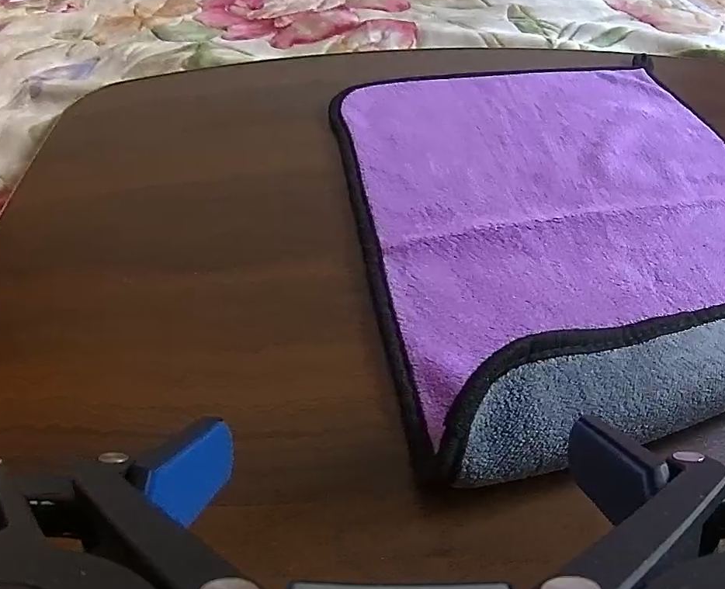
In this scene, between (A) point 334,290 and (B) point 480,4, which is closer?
(A) point 334,290

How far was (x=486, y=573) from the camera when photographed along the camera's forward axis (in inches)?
7.24

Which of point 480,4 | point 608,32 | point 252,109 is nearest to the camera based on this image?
point 252,109

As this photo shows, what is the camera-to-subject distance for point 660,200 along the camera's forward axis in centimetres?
31.1

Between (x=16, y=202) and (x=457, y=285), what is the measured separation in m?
0.307

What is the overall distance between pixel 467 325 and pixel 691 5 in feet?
2.183

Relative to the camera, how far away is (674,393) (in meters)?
0.205

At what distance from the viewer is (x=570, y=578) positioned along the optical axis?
6.2 cm

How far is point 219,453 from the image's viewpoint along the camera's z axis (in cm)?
13.3

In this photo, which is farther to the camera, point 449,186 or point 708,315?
point 449,186

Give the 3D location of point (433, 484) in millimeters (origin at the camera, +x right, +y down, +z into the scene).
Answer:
(26, 72, 209)

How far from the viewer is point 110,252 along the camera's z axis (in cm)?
30.8

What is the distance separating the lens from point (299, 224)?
0.314 m

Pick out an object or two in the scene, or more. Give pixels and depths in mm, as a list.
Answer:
- floral bedspread (306, 1): 621 mm
- dark brown wooden worktop (182, 250): 305 mm

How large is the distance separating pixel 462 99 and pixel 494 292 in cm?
18.6

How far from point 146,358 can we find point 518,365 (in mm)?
167

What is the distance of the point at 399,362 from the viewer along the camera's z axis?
0.245 meters

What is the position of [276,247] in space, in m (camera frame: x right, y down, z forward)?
(-0.045, -0.025, 0.303)
